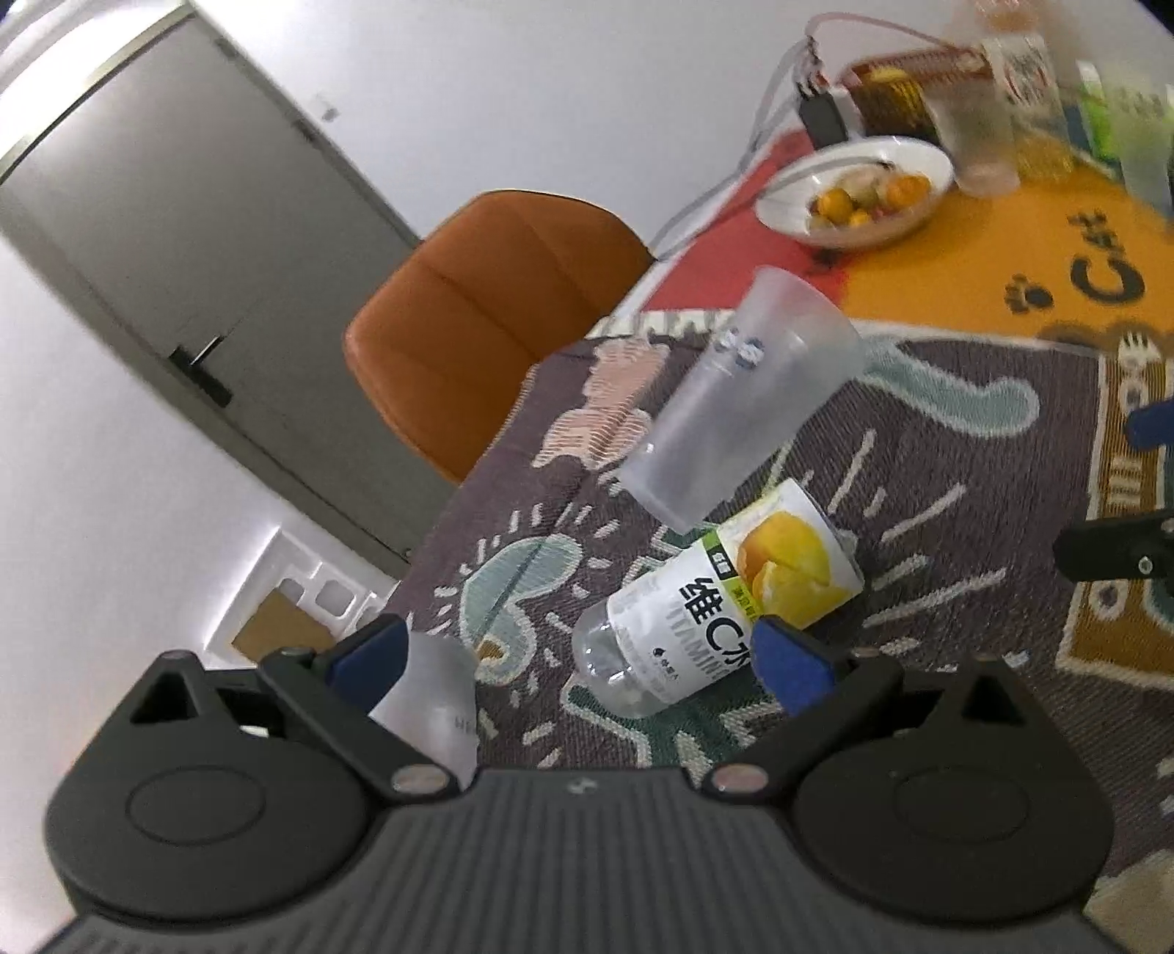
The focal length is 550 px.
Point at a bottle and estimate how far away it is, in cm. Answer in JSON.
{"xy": [674, 630], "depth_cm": 22.0}
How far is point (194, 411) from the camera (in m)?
1.213
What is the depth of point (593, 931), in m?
0.037
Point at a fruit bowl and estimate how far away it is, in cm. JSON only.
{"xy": [805, 180], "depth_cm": 45.3}
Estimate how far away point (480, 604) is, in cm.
37.7
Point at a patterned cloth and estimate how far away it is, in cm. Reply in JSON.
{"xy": [952, 461], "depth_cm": 23.8}
